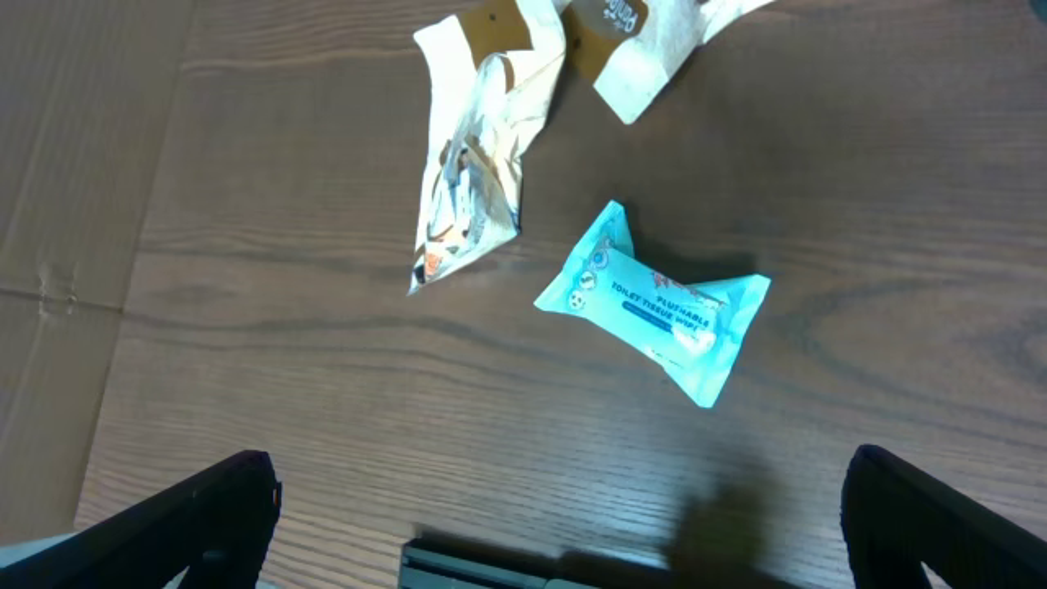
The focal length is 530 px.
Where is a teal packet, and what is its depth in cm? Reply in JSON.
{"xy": [681, 321], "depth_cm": 30.9}
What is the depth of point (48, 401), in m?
0.461
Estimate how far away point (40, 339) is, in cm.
45.3
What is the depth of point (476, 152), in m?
0.374
